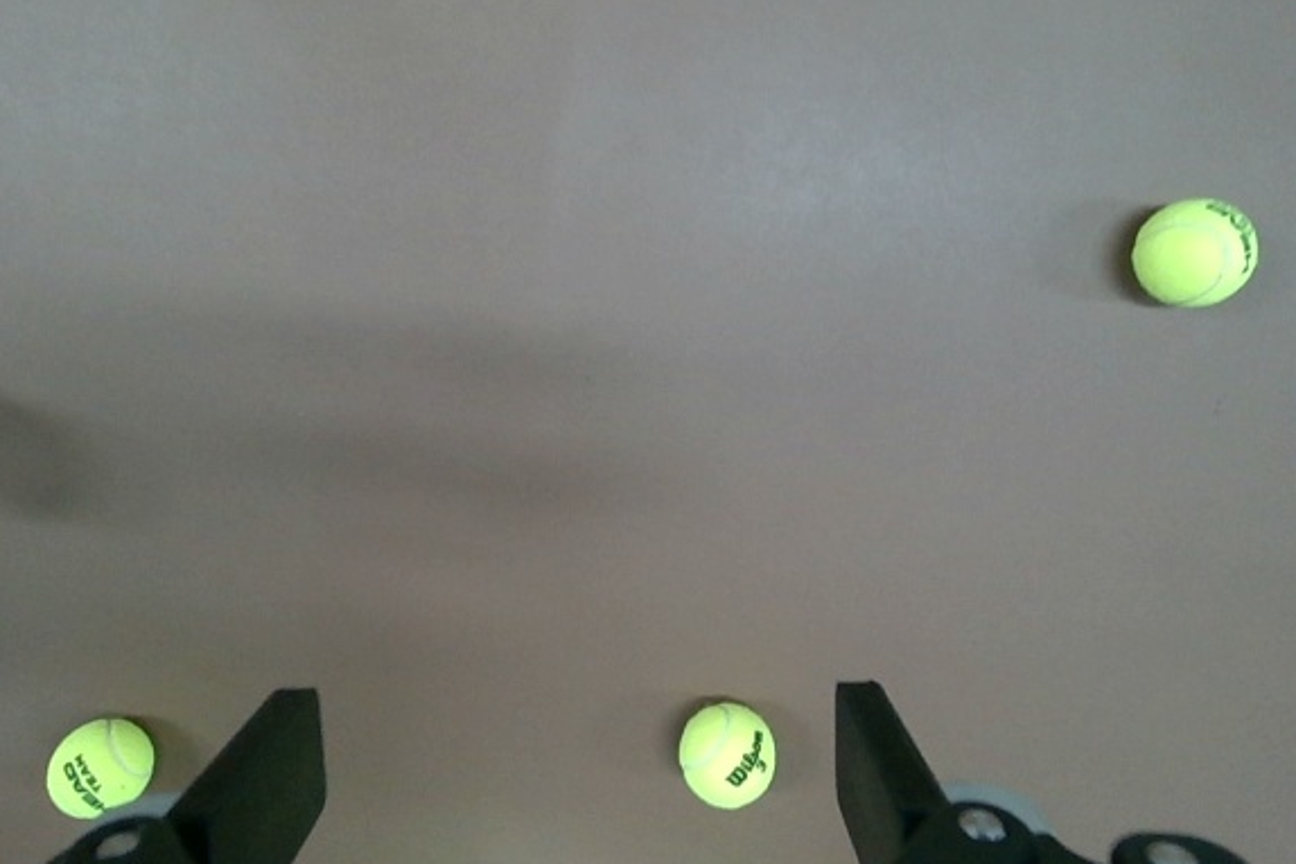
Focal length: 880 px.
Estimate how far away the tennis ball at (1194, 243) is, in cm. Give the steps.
True span ≈ 6.5 cm
Edge pixels: (1194, 199), (1194, 305)
Span in pixels = 305 - 199 = 106 px
Distance = focal length × true span / span in pixels = 880 × 6.5 / 106 = 54.0 cm
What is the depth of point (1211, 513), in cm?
60.5
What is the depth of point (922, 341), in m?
0.596
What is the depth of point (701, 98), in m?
0.576
